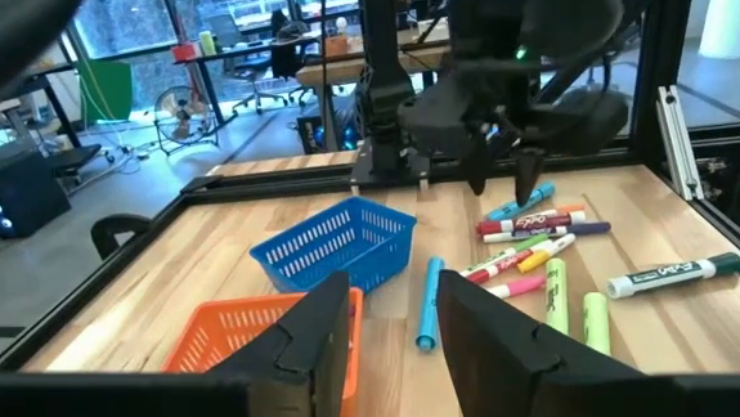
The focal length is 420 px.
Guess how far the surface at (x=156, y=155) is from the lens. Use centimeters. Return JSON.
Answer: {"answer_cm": 416.8}
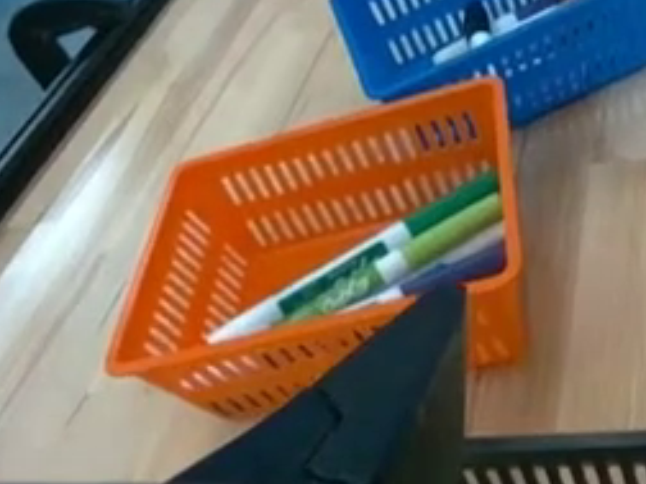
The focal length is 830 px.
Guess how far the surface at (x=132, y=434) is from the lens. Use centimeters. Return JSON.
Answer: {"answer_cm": 37.0}
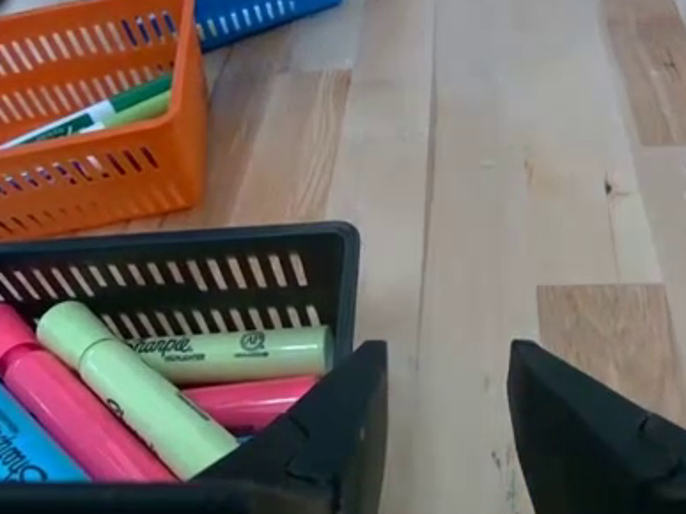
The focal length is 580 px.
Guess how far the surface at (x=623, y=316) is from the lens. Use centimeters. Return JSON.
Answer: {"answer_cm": 19.5}
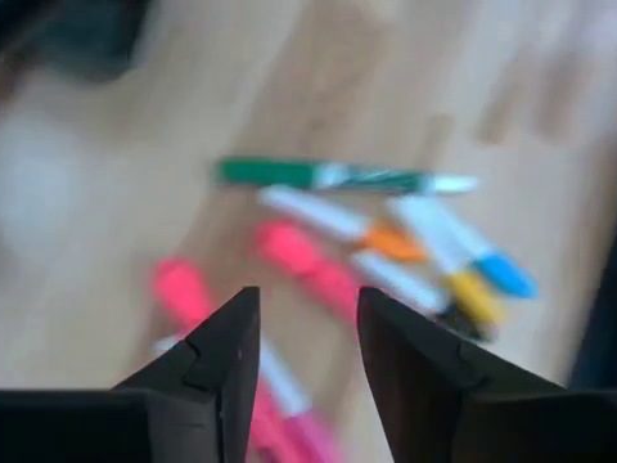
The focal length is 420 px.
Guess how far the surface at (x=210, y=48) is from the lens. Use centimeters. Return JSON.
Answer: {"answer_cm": 18.9}
